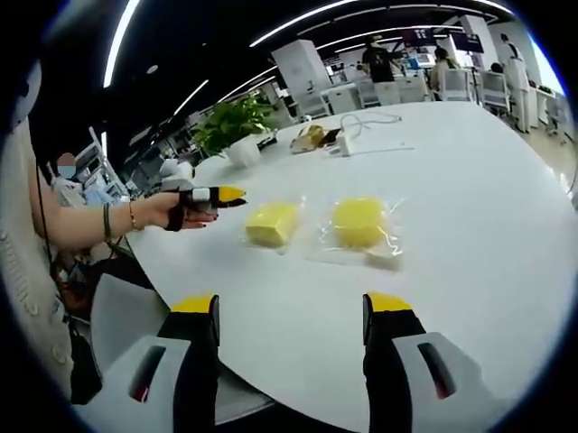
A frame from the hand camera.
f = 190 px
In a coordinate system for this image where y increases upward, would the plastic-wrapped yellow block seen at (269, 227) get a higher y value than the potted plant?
No

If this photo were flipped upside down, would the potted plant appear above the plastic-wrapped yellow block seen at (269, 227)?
No

